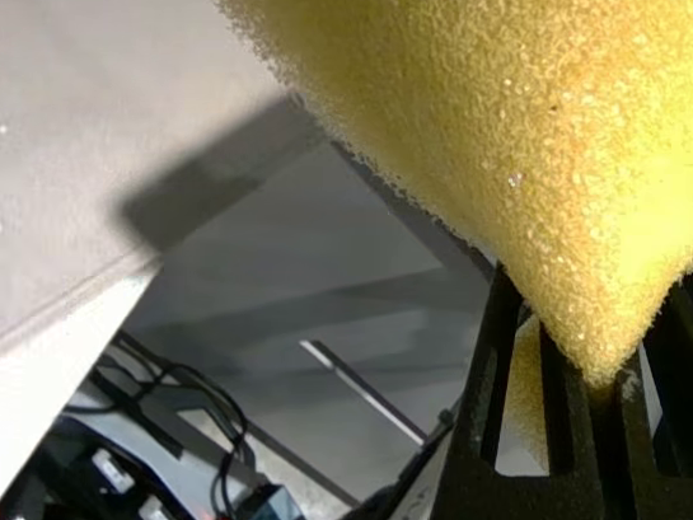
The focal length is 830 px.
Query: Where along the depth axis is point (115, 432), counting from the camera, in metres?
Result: approx. 1.096 m
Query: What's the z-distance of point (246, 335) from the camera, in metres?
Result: approx. 1.106 m
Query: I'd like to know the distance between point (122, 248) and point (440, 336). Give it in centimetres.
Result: approx. 50.0 cm
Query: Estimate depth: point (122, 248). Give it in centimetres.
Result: approx. 46.7 cm
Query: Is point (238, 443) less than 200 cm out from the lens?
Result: yes
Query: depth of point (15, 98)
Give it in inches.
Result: approx. 17.4 in
